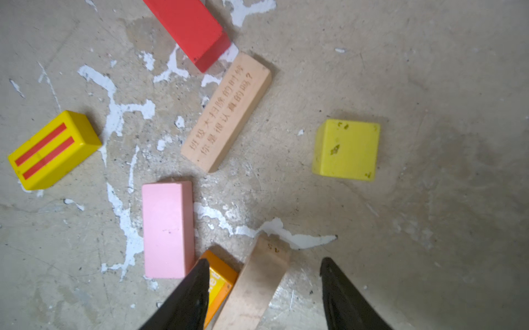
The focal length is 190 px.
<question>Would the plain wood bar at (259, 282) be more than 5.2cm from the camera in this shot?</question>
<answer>Yes</answer>
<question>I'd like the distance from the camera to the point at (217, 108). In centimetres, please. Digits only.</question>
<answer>12</answer>
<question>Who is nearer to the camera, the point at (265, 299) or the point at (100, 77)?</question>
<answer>point at (265, 299)</answer>
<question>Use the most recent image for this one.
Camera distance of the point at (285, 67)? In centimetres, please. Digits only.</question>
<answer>13</answer>
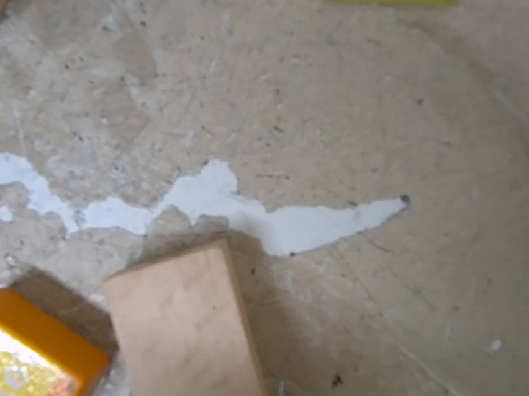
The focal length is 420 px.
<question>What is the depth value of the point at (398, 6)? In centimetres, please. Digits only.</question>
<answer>10</answer>
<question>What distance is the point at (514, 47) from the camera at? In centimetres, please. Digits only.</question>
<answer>10</answer>
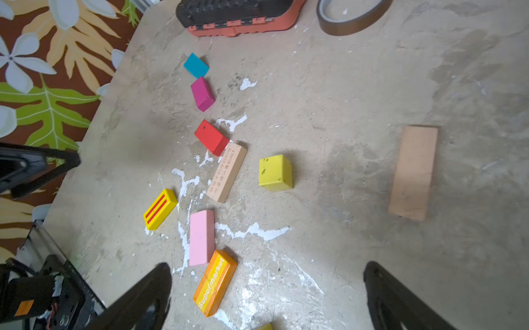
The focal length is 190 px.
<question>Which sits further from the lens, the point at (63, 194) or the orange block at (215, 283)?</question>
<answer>point at (63, 194)</answer>
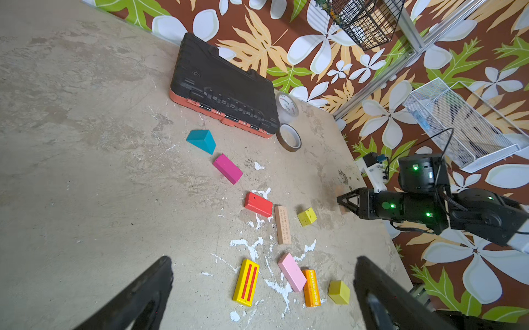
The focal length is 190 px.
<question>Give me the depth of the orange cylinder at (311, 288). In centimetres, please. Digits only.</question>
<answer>37</answer>
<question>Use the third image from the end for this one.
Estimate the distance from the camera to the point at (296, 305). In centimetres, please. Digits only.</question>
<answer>9</answer>
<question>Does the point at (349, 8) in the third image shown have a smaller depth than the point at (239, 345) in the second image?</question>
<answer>No</answer>
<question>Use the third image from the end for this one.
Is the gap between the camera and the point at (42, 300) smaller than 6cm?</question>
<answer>No</answer>
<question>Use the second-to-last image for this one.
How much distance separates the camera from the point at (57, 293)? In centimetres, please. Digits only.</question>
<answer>36</answer>
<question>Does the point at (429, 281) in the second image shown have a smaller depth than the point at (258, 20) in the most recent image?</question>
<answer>Yes</answer>
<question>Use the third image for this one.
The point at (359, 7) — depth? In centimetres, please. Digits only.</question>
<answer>25</answer>
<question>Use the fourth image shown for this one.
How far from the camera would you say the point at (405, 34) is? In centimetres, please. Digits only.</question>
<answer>64</answer>
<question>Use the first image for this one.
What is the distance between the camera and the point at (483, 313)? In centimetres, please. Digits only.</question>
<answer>12</answer>
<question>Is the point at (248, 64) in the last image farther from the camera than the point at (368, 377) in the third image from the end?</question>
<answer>Yes</answer>
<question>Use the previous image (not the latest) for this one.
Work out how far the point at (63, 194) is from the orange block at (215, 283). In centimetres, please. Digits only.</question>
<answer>57</answer>
